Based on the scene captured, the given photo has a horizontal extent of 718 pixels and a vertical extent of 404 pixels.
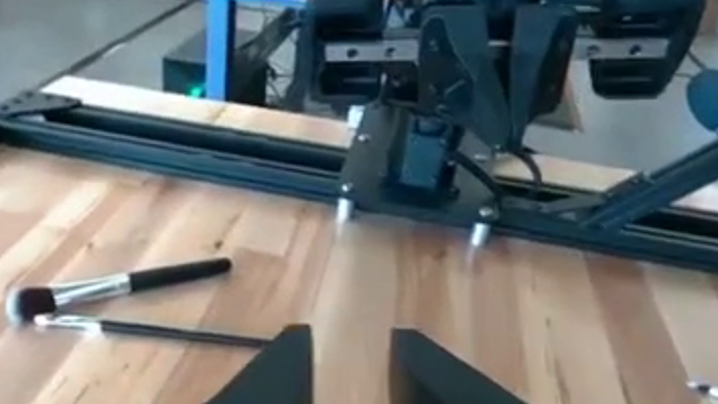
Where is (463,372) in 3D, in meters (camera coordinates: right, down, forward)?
(0.014, 0.023, 0.087)

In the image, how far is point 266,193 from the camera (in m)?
0.545

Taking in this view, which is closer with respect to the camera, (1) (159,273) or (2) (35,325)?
(2) (35,325)

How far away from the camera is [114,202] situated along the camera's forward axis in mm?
500

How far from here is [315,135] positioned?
630 millimetres

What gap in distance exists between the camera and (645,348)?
16.95 inches

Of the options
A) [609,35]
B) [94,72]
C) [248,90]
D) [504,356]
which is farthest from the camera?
[94,72]

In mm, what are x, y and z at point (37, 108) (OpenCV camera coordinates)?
(-290, -84, 575)

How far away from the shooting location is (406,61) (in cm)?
35.5

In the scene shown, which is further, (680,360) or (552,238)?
(552,238)

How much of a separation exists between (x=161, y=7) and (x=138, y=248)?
161.13 inches

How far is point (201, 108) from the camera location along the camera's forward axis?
65.8 centimetres

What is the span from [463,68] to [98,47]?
341.5cm

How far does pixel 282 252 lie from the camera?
46.9 centimetres

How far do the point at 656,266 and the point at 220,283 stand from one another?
0.338 metres

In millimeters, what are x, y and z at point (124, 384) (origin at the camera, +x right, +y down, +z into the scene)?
(-124, 97, 334)

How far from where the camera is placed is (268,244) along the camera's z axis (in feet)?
1.559

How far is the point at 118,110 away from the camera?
60.8cm

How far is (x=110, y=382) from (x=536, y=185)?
0.383 meters

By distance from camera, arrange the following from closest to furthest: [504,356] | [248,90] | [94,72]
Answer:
[504,356]
[248,90]
[94,72]

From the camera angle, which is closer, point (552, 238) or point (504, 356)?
point (504, 356)

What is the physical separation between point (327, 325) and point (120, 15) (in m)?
3.947

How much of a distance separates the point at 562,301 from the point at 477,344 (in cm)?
9.0
